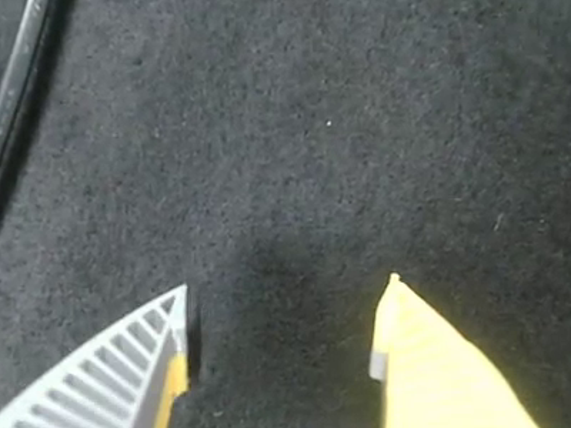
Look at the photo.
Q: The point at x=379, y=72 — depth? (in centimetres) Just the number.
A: 15.2
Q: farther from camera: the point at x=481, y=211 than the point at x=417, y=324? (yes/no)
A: Yes
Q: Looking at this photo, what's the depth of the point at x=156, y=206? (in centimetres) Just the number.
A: 14.8
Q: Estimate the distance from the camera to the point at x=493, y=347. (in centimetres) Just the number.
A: 15.9
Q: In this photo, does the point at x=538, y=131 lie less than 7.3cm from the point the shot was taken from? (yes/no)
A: No
